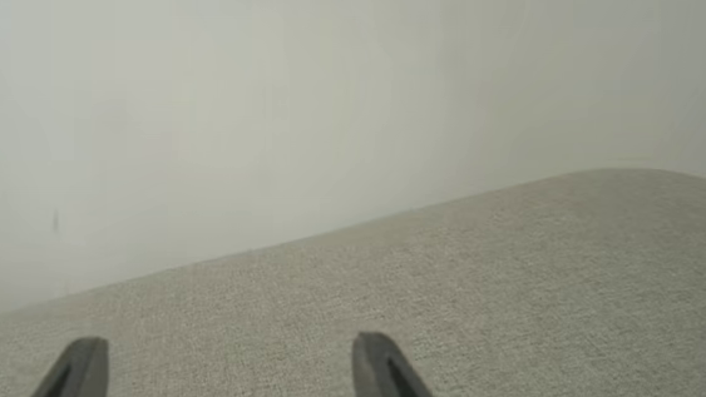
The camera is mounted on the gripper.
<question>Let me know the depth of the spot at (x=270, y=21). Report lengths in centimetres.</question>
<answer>49 centimetres</answer>
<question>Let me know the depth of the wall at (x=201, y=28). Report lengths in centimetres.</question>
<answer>48 centimetres</answer>
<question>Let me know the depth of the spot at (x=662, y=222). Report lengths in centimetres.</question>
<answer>36 centimetres</answer>
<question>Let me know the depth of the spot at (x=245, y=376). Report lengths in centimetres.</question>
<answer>25 centimetres</answer>
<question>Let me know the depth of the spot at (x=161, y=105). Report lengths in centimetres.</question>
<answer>49 centimetres</answer>
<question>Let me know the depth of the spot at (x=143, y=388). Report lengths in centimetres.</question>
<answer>25 centimetres</answer>
